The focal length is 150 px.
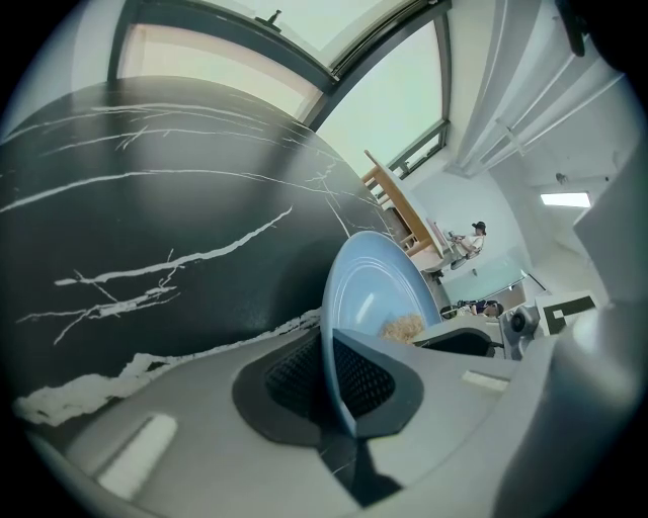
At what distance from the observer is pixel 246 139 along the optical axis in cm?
17.1

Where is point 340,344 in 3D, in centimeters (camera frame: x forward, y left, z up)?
(8.7, -1.1, -5.6)

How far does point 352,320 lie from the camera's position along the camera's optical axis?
0.448ft

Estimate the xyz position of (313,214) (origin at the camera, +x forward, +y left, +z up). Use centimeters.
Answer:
(18.2, 1.2, 4.9)

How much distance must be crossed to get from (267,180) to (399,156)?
2503 mm

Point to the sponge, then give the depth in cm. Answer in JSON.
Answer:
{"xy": [402, 329], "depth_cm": 14.7}

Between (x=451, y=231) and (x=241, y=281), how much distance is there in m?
4.07

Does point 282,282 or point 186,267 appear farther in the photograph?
point 282,282

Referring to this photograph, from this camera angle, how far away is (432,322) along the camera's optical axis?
0.648 feet

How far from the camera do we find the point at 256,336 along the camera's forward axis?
0.09m

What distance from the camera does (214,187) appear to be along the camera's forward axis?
11.1 cm

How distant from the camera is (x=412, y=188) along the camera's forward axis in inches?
112.94

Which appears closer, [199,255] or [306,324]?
[199,255]

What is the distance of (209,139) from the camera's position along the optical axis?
0.13 metres

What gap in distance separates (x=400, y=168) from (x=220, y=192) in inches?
118.42

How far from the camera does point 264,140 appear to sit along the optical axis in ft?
0.65

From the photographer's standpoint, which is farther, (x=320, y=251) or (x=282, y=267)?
(x=320, y=251)

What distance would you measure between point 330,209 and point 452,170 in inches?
151.92
